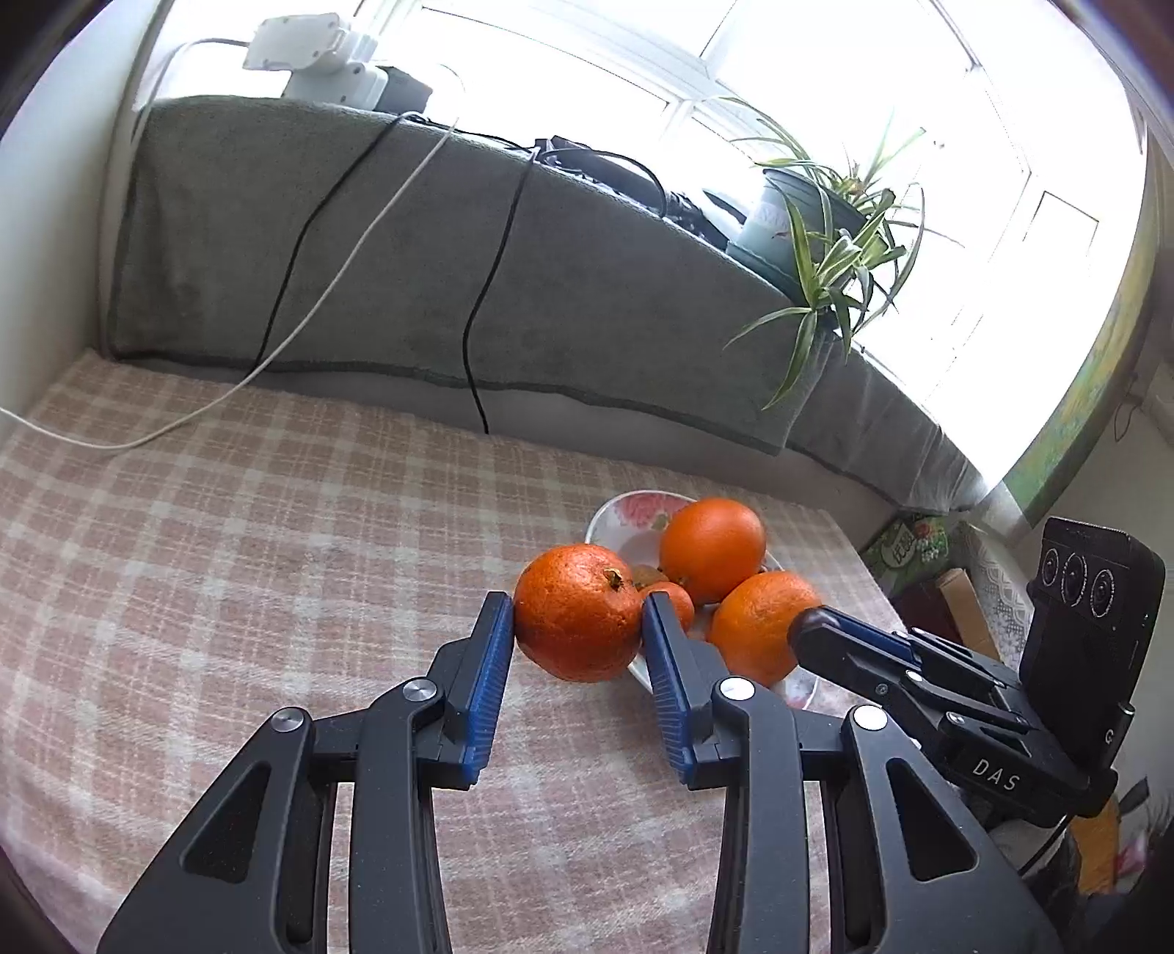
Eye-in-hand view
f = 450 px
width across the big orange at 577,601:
1.3 inches
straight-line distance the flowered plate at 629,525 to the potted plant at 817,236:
8.8 inches
